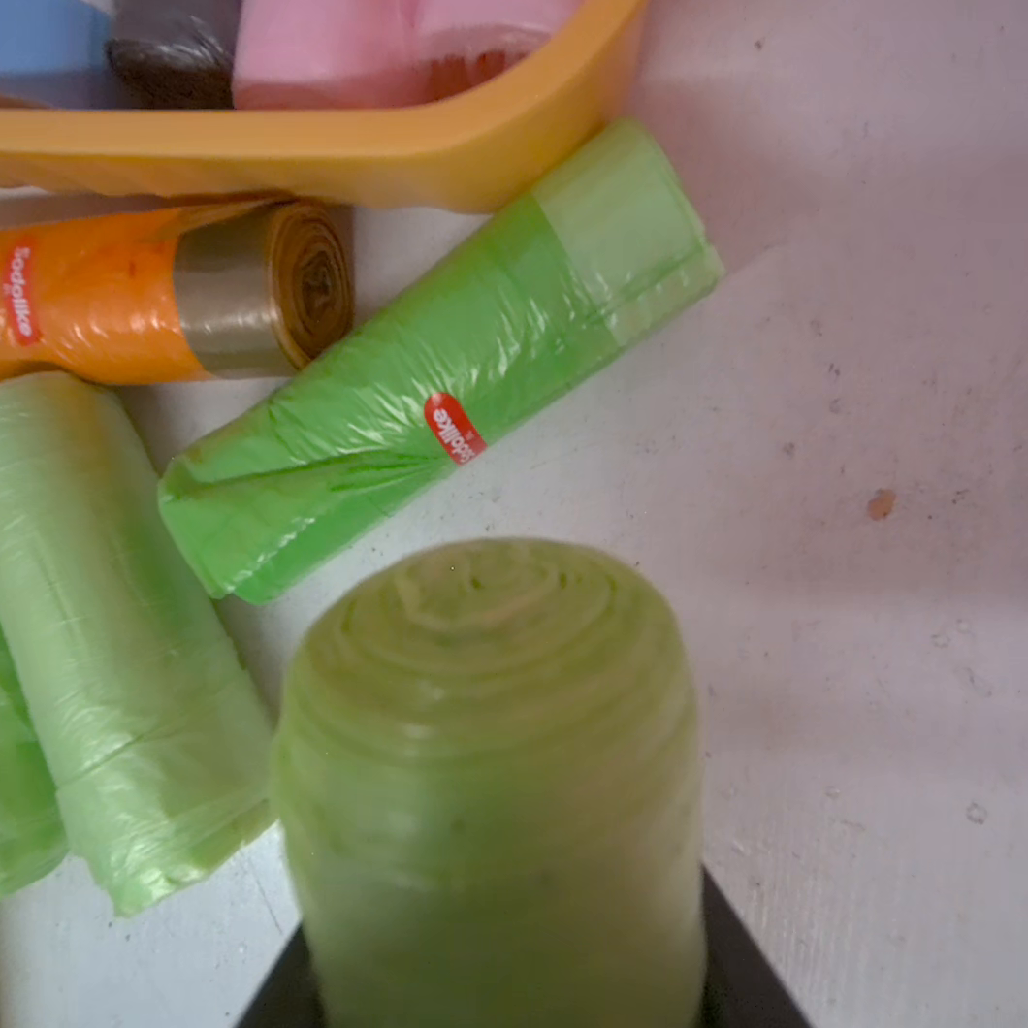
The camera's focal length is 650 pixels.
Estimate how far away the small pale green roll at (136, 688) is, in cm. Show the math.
Real span ~ 13.7 cm
Edge pixels: (26, 376), (203, 878)
Apparent span = sqrt((203 - 26)**2 + (878 - 376)**2) = 532 px
Depth = focal length * real span / apparent span = 650 * 13.7 / 532 = 16.7 cm
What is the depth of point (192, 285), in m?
0.170
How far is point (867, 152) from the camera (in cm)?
17.4
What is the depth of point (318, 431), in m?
0.164
